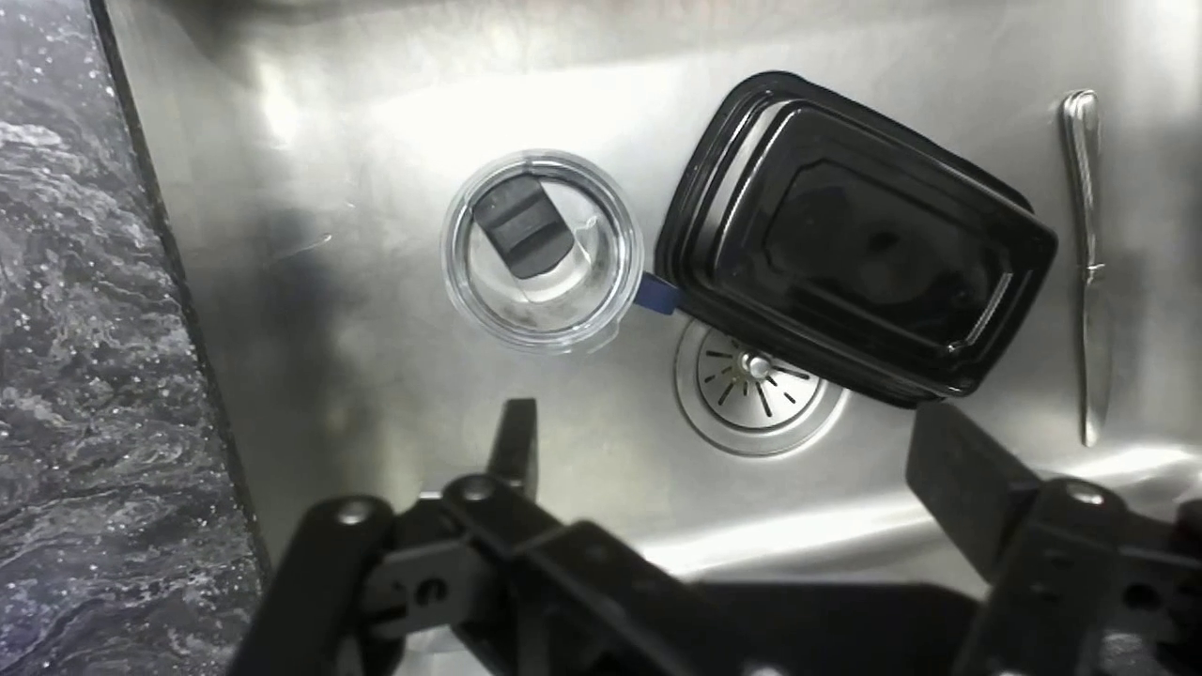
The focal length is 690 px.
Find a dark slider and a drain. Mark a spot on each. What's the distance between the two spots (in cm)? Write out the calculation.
Dark slider: pixel (523, 225), depth ≈ 29.8 cm
Drain: pixel (765, 394), depth ≈ 44.6 cm
Gap in the image plane ≈ 16.4 cm
Depth gap = 44.6 − 29.8 = 14.8 cm
Distance = √(gap in the image plane² + depth gap²) = √(16.4² + 14.8²) = 22.1 cm
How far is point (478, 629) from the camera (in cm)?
11.3
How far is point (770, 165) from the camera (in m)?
0.362
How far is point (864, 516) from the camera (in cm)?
46.3
